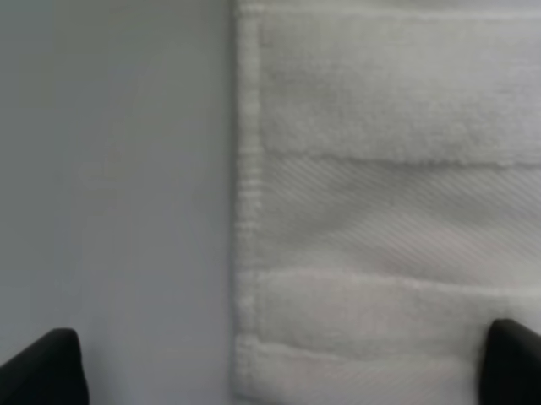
Prompt: From where this photo was taken, how far away is the point at column 303, row 90?
Options: 2.2 in | 1.1 in | 0.6 in | 4.2 in
Response: 4.2 in

Prompt: What's the distance to the point at column 416, row 250 from the camera position?
Options: 4.6 in | 2.4 in
Response: 4.6 in

Prompt: The point at column 112, row 230 is how far from the point at column 416, row 250?
Options: 6.0 in | 13.1 in | 2.8 in
Response: 2.8 in

